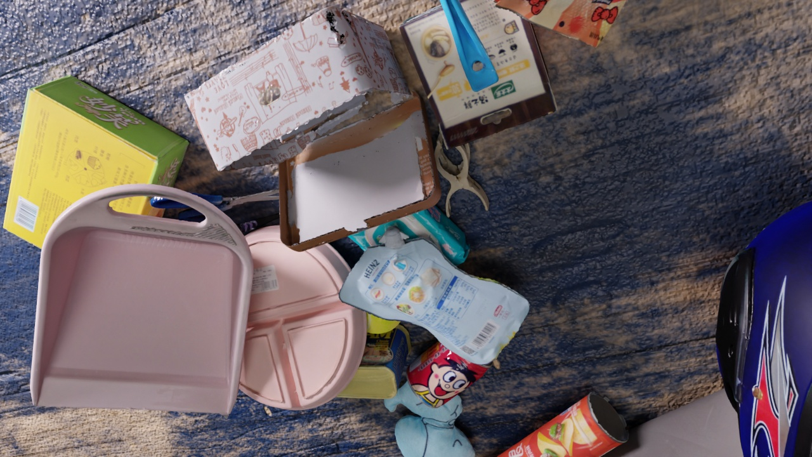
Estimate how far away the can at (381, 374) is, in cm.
73.9
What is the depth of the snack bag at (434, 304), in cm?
64.2
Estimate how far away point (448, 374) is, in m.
0.69
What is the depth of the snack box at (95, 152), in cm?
69.5
